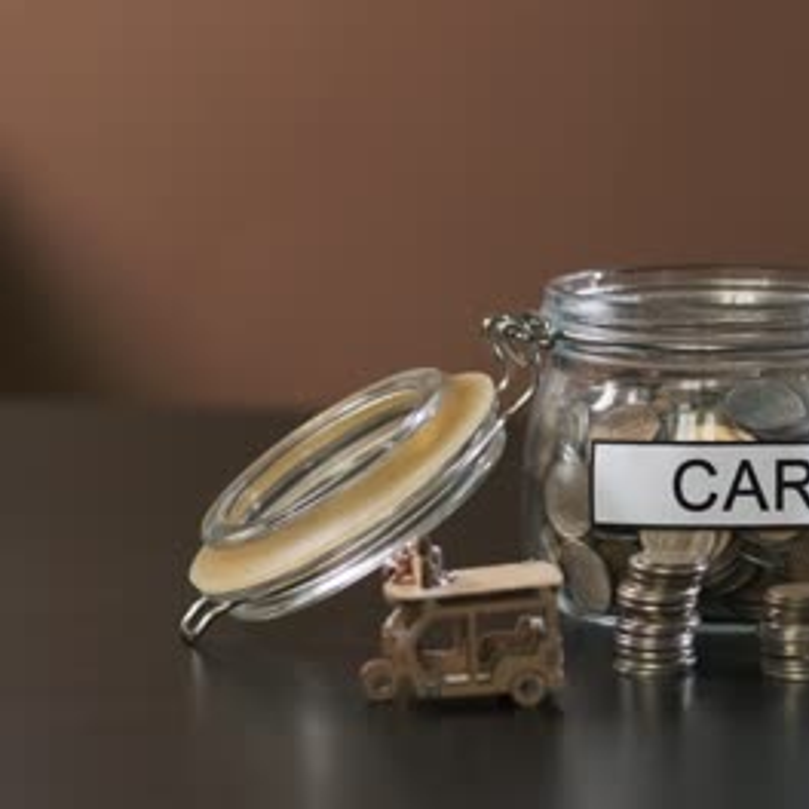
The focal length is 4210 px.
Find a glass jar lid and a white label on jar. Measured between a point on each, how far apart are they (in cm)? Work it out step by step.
Glass jar lid: pixel (344, 494), depth ~ 114.4 cm
White label on jar: pixel (736, 485), depth ~ 113.7 cm
Difference across the image ~ 10.7 cm
Depth difference = 114.4 - 113.7 = 0.7 cm
Distance = sqrt(difference across the image**2 + depth difference**2) = sqrt(10.7**2 + 0.7**2) = 10.7 cm
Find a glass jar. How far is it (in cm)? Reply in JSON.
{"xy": [617, 445], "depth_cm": 115.0}
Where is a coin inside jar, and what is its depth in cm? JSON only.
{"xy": [770, 409], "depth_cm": 116.4}
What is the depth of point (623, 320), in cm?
118.0
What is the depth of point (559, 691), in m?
1.10
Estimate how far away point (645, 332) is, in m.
1.17
